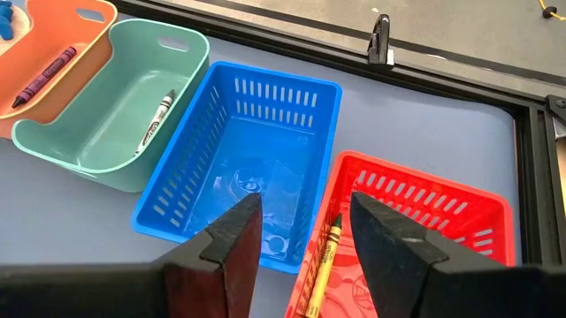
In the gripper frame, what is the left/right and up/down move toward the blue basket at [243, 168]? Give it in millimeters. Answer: 45 mm left / 43 mm down
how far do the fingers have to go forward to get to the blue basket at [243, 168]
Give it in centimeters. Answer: ~14.2 cm
